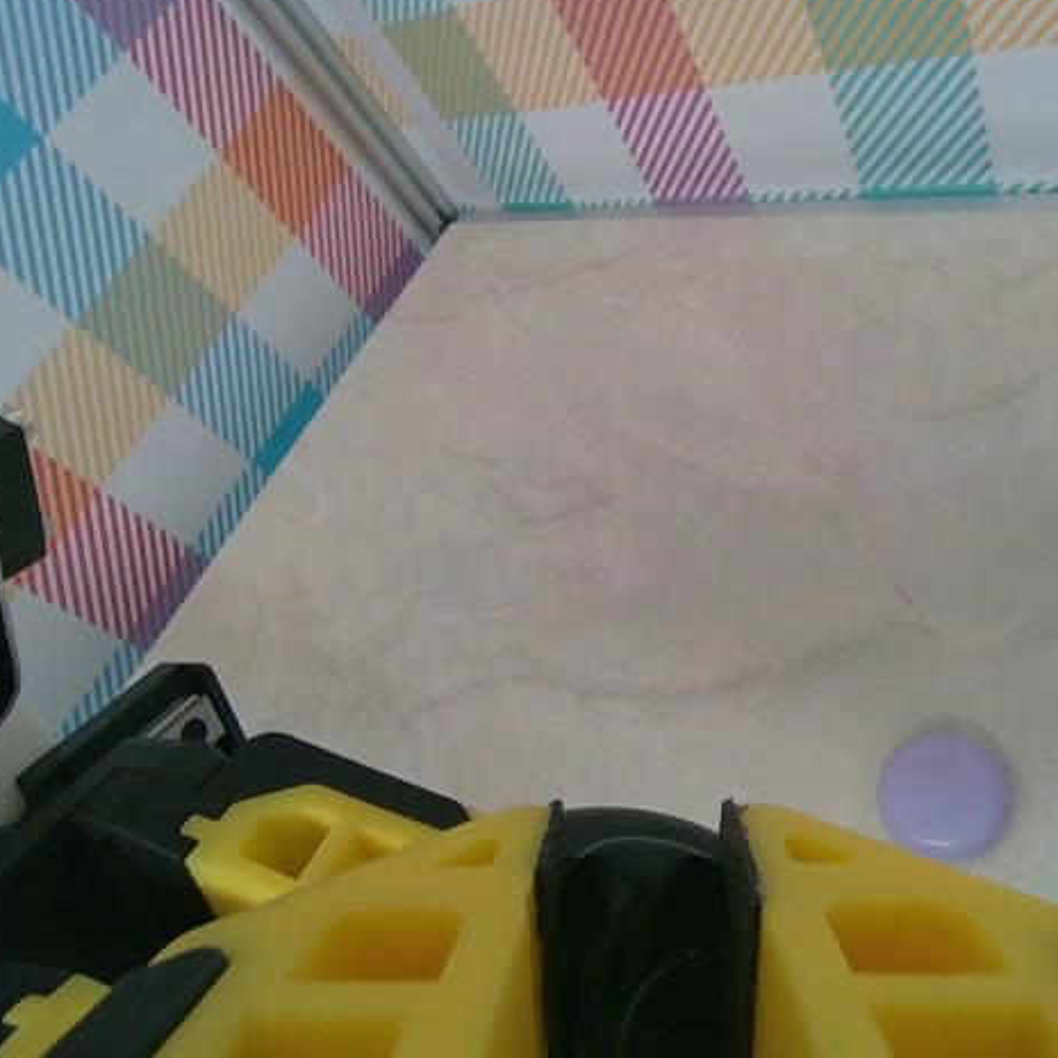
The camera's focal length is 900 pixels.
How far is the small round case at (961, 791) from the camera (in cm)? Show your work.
True size ≈ 5.1 cm
Endpoints: (877, 791), (1013, 791)
Apparent size = 1013 - 877 = 136 px
Distance from the camera = focal length · true size / apparent size = 900 · 5.1 / 136 = 33.8 cm
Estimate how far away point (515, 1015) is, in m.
0.063
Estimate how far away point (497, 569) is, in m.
0.543
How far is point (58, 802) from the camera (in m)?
0.129
